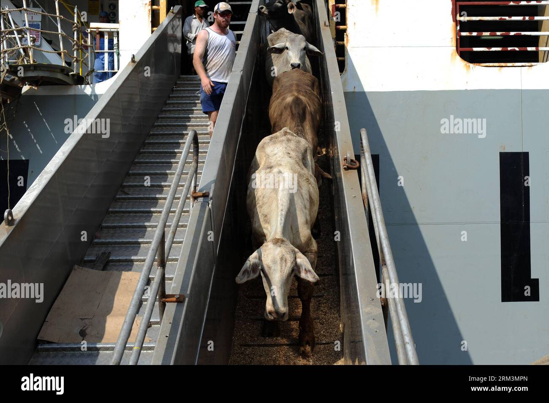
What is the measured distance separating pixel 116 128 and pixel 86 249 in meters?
1.88

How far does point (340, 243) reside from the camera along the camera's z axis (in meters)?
6.50

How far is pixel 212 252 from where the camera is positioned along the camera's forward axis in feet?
18.3

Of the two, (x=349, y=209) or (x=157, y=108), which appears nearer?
(x=349, y=209)

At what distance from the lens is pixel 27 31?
10.0 metres

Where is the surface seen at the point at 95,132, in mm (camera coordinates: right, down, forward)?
(-2209, -854, 7352)

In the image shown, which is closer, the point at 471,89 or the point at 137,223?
the point at 137,223

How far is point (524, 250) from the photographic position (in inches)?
401

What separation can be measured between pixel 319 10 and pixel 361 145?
5.30m

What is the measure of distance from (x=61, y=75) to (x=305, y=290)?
6723 millimetres

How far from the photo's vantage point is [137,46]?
1166cm

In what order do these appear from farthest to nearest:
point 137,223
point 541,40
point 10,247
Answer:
point 541,40
point 137,223
point 10,247

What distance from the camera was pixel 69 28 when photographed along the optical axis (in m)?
17.6

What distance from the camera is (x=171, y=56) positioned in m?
10.9

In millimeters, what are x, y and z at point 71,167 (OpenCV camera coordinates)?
(-2281, -384, 6691)

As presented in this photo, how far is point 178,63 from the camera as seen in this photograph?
37.8 ft

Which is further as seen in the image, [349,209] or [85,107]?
[85,107]

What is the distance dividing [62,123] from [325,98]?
16.1 feet

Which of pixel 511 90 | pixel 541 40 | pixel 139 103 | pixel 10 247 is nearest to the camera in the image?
pixel 10 247

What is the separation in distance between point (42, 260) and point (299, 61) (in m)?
5.25

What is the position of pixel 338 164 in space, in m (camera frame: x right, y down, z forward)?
(0.72, -0.42, 6.68)

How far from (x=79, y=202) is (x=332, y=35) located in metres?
6.33

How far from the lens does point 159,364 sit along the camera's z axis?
4.05 metres
